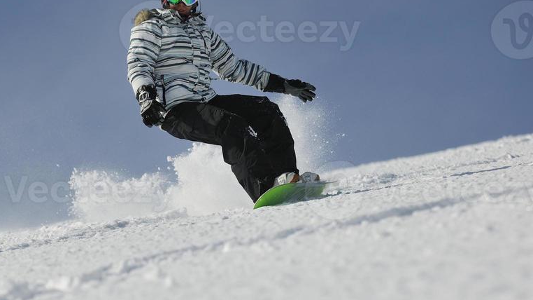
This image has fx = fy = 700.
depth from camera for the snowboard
4.28m
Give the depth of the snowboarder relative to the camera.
4.95m
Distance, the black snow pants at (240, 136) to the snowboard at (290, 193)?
0.57m
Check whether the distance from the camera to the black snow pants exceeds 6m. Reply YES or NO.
NO
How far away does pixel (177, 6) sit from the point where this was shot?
5.07m
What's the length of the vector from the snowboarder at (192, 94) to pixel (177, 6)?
0.68m
